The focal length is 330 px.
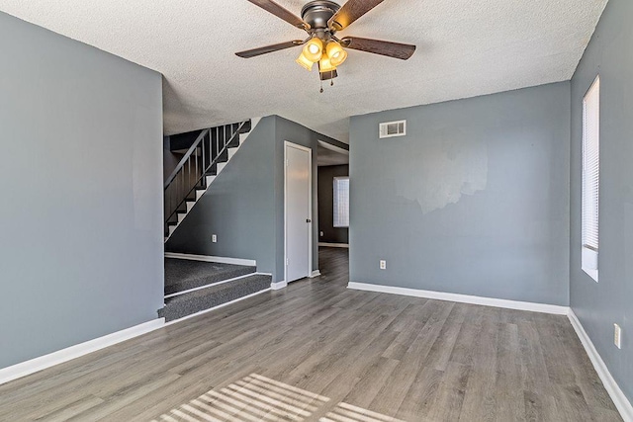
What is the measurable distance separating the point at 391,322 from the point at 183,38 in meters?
3.14

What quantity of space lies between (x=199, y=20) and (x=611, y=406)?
354 cm

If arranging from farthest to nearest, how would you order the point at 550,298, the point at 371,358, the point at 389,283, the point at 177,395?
the point at 389,283 > the point at 550,298 > the point at 371,358 > the point at 177,395

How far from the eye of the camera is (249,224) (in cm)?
492

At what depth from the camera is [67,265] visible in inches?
98.3

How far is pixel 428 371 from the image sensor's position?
2.31 metres

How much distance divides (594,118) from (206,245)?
509 cm

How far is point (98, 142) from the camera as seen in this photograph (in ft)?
8.88

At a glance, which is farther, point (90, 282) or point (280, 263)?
point (280, 263)

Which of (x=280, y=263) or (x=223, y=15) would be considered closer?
(x=223, y=15)

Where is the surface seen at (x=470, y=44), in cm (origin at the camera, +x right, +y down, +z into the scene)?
(125, -135, 265)

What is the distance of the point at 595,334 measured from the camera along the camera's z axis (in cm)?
242

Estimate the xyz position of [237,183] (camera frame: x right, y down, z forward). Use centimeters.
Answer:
(-122, -43, 505)

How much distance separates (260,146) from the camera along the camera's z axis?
15.8 feet

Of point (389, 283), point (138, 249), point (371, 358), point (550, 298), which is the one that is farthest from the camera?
point (389, 283)

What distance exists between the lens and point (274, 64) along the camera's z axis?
3.00 meters

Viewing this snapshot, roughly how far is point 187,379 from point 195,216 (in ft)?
12.1

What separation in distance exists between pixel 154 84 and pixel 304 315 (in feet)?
9.11

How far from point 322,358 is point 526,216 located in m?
2.78

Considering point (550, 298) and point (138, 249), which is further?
point (550, 298)

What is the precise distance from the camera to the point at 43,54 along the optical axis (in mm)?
2391

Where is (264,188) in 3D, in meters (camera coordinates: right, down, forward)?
(-0.76, -0.33, 4.79)

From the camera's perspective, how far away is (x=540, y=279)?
11.8 ft
